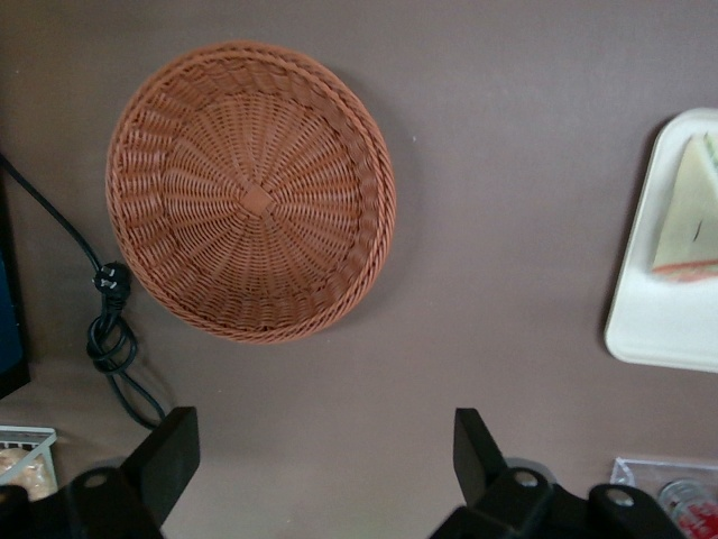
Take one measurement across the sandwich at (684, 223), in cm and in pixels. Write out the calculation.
True size ≈ 13.6 cm
Edges: (684, 148), (684, 280)
Size in the image = 280 − 148 = 132 px
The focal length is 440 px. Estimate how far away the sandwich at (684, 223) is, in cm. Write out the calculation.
Distance from the camera = focal length × true size / size in the image = 440 × 13.6 / 132 = 45.3 cm
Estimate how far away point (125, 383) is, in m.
0.56
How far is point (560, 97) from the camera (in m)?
0.43
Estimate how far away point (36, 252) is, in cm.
51.9
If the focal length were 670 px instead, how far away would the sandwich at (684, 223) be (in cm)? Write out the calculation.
Distance from the camera = focal length × true size / size in the image = 670 × 13.6 / 132 = 69.0 cm
